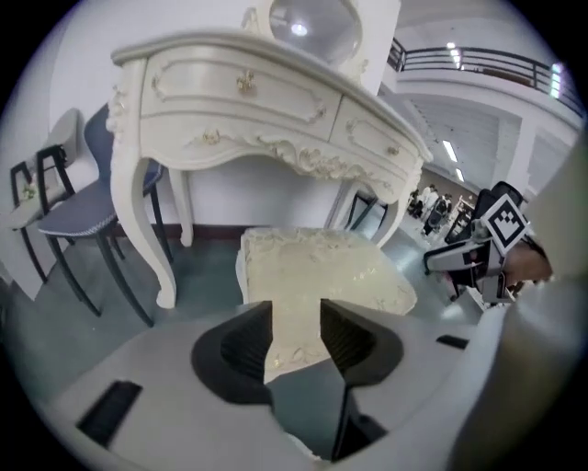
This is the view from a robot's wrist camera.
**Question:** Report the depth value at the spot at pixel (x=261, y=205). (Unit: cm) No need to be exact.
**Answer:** 78 centimetres

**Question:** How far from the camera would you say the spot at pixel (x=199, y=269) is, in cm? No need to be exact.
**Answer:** 59 centimetres

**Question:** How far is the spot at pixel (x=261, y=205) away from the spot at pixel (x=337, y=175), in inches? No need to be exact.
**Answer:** 21 inches

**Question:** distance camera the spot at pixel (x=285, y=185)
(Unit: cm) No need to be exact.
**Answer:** 76 centimetres

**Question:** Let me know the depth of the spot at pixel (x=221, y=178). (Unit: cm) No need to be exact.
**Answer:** 62 centimetres

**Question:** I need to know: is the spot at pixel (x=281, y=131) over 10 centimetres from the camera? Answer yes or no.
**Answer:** yes

